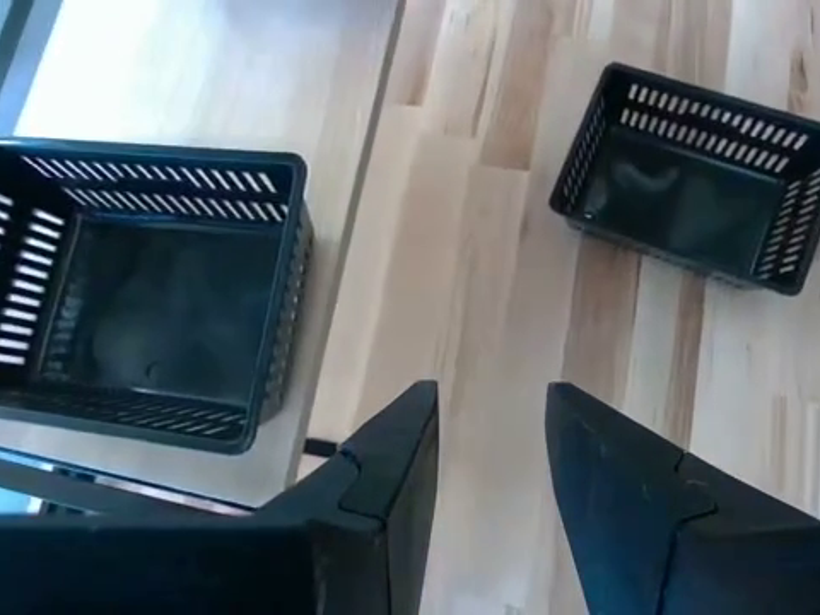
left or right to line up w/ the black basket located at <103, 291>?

left

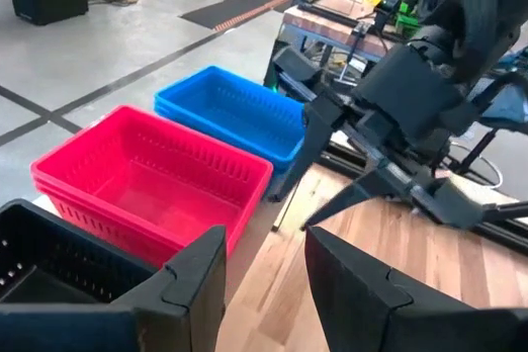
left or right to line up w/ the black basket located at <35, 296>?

left

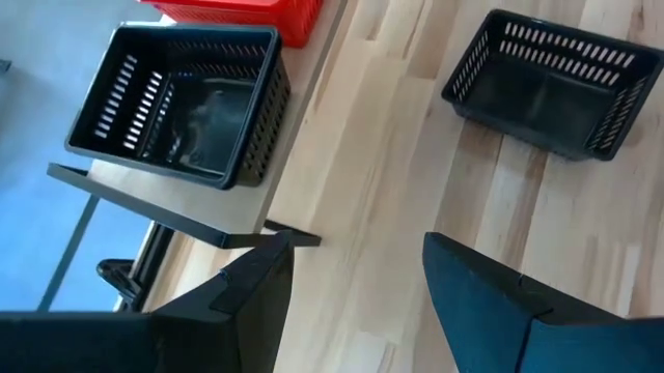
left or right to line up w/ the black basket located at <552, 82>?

right

